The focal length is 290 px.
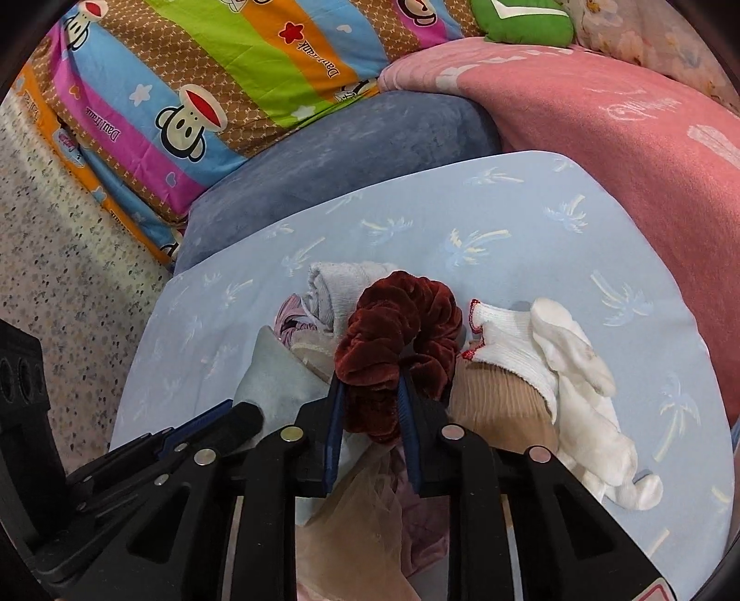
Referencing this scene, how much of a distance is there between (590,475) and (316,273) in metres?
0.178

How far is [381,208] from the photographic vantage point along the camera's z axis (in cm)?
27.6

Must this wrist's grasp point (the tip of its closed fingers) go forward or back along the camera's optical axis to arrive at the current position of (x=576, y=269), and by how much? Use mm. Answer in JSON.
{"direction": "forward", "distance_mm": 30}

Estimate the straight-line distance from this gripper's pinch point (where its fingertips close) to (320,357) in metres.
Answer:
0.034

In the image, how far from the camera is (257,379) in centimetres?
14.4

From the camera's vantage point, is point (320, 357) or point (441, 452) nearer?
point (441, 452)

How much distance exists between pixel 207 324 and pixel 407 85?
72.5 cm

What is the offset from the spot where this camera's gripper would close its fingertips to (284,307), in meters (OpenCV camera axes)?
(-0.074, -0.039, 0.101)

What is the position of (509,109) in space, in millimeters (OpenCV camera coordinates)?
(227, -333, 347)

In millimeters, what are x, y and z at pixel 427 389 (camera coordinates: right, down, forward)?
(23, 33, 117)

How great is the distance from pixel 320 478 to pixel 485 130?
0.613 meters

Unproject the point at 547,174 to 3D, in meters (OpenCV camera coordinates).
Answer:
(0.173, -0.134, 0.220)

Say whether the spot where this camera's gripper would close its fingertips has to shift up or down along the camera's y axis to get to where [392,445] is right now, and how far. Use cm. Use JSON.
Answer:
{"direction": "down", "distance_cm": 2.9}

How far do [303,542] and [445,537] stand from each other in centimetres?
7.0

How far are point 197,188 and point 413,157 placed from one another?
606 mm

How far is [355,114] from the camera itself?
0.598m

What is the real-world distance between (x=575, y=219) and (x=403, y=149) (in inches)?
14.36

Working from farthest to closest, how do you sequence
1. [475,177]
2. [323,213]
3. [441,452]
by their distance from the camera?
[323,213]
[475,177]
[441,452]

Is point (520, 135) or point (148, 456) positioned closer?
point (148, 456)

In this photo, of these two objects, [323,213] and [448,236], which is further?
[323,213]

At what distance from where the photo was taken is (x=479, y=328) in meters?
0.141

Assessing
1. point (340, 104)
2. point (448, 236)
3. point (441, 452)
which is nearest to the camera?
point (441, 452)

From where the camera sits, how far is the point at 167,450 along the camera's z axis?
0.336ft

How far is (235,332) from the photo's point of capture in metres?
0.256

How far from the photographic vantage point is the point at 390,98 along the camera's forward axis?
58.1 centimetres

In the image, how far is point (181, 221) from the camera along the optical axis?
0.705 metres

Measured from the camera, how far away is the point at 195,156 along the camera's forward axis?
581 mm
